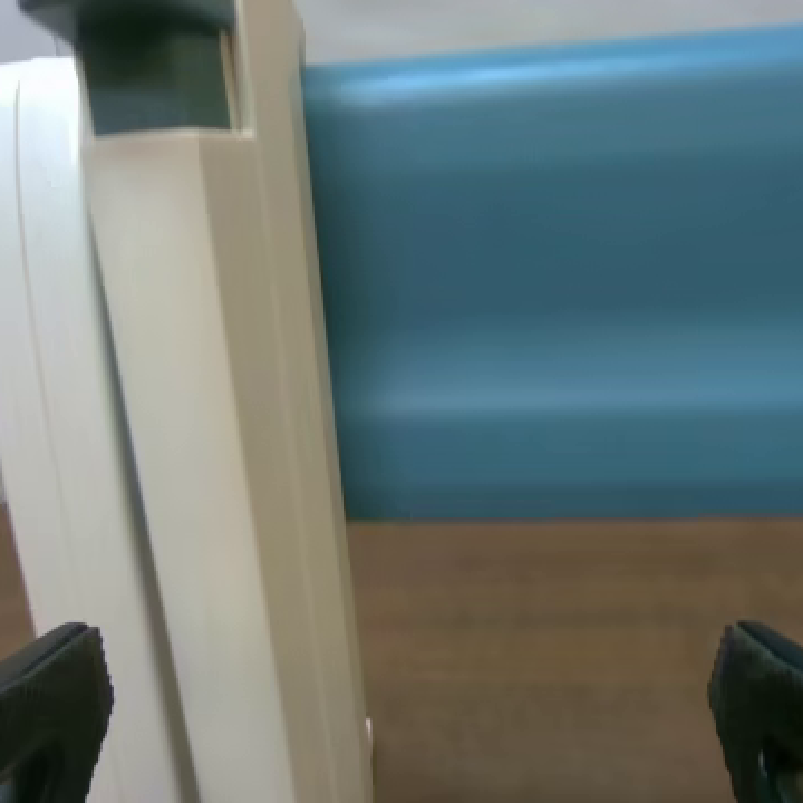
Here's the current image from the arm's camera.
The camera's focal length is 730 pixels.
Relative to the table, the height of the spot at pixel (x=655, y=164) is 0.254 m.
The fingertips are 0.204 m off the table.
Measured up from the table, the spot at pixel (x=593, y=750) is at 0.000 m.
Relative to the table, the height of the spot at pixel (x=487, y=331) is 0.228 m.
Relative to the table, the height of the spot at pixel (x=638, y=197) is 0.249 m.
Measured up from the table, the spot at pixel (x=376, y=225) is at 0.247 m.
